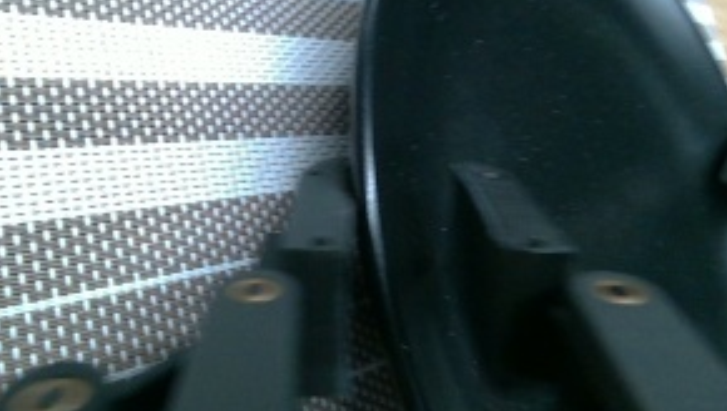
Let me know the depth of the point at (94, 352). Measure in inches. 3.2 inches
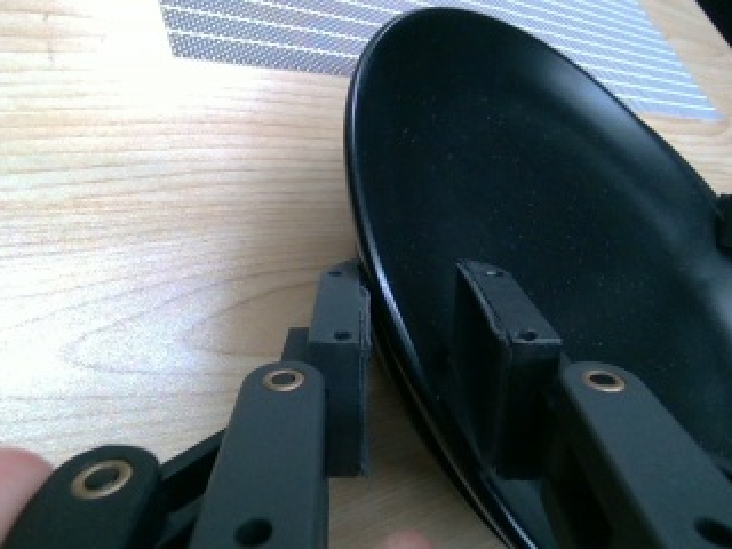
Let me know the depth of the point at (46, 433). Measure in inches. 4.4 inches
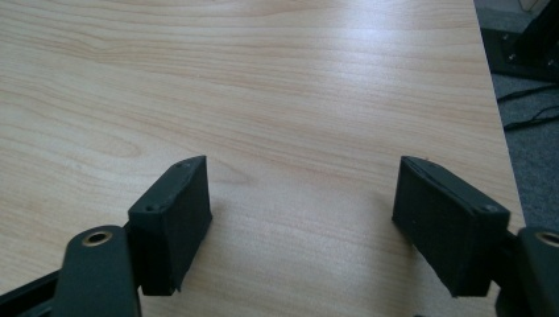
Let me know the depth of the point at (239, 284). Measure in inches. 3.7 inches
